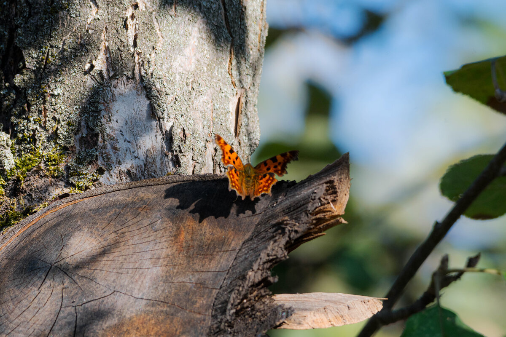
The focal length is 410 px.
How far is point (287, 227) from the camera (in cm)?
25.7
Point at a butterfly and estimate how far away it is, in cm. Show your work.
Position in the image: (251, 174)
Edges: (223, 164), (285, 172)
Apparent span = sqrt((285 - 223)^2 + (172 - 164)^2) = 63 px
Actual span: about 4.5 cm
Distance = focal length * actual span / apparent span = 410 * 4.5 / 63 = 29.3 cm
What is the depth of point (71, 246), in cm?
29.0
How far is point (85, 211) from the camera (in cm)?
31.2
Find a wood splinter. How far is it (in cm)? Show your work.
Position in the image: (326, 309)
Edges: (276, 303), (382, 306)
Apparent span = sqrt((382 - 276)^2 + (306 - 303)^2) = 106 px
Actual span: about 6.8 cm
Distance = focal length * actual span / apparent span = 410 * 6.8 / 106 = 26.3 cm
